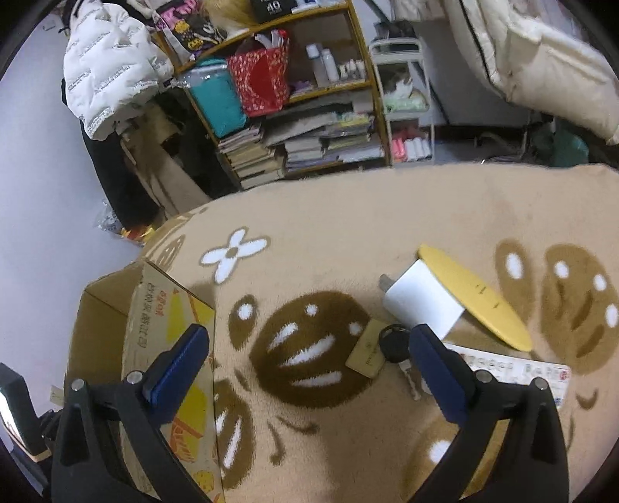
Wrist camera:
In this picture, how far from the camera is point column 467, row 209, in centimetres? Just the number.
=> 24.3
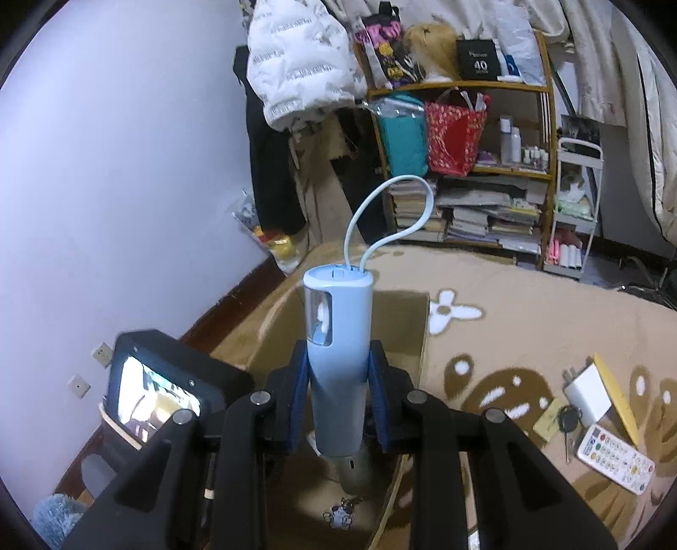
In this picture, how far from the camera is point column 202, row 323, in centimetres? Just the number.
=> 109.6
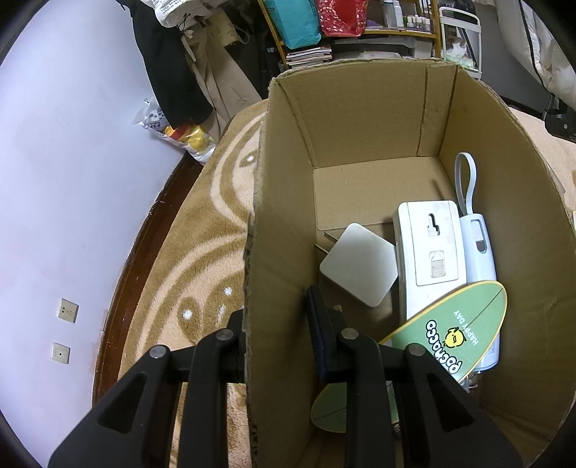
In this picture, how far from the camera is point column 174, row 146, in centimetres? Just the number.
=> 98.2
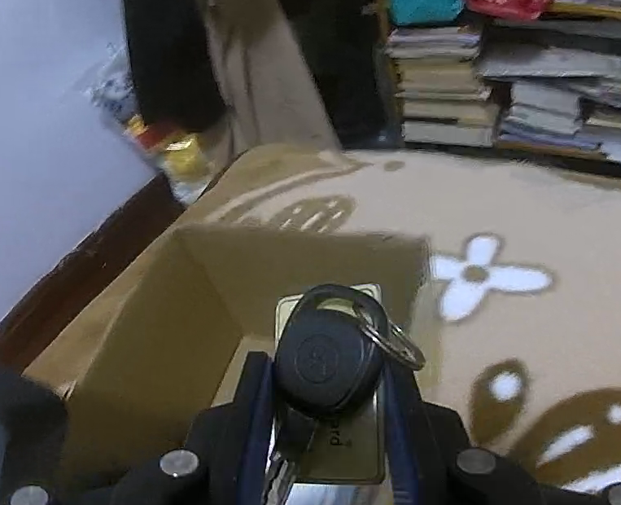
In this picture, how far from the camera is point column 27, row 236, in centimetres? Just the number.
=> 106.1
